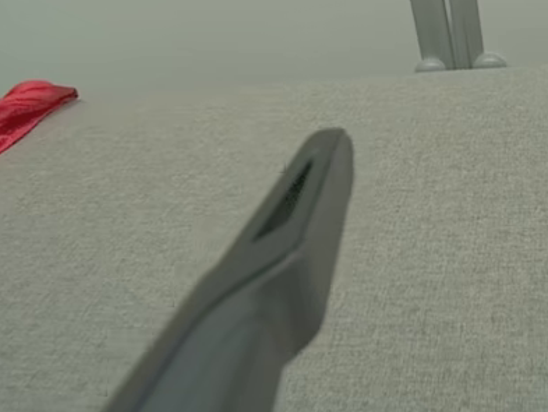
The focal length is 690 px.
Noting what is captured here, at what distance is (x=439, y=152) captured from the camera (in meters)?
0.37

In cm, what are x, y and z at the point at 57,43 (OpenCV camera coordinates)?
(-26.6, -20.7, 94.5)

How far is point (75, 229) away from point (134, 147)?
0.09m

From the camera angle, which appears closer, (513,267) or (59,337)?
(513,267)

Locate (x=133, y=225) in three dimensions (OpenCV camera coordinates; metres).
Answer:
(-0.070, 0.008, 0.394)

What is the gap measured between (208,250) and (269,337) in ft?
0.90

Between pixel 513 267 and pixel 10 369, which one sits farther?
pixel 10 369

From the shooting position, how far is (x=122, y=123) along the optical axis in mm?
519

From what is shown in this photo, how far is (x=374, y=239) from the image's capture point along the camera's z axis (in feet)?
1.06

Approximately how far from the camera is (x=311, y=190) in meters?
0.10

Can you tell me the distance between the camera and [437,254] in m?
0.30

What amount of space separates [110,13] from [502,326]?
0.74 m

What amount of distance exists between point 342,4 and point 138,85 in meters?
0.30

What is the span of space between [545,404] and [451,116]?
205mm

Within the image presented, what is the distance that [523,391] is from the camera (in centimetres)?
24.1

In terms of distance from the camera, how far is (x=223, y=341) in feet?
0.26

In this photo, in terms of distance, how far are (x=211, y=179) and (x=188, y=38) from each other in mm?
500

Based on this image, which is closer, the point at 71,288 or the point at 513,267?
the point at 513,267

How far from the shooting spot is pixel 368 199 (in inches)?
13.83

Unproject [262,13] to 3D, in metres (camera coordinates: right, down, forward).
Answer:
(-0.015, -0.223, 0.812)

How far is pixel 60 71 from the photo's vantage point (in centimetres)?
97.0
